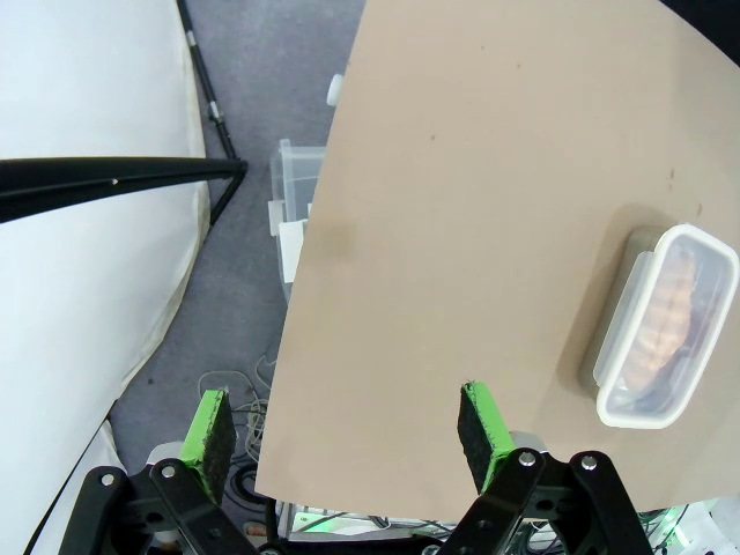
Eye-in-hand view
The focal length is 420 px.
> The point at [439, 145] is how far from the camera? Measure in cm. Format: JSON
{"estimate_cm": 30.9}
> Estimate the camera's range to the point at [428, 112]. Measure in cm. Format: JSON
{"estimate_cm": 30.1}
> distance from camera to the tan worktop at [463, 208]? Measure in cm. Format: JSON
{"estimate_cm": 32.4}
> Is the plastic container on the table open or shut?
It is shut, with its lid on.
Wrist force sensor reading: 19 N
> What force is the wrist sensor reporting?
19 N
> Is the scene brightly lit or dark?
The scene is brightly lit.
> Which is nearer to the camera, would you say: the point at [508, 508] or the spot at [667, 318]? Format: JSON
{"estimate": "point at [508, 508]"}
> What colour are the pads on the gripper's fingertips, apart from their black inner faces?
bright green
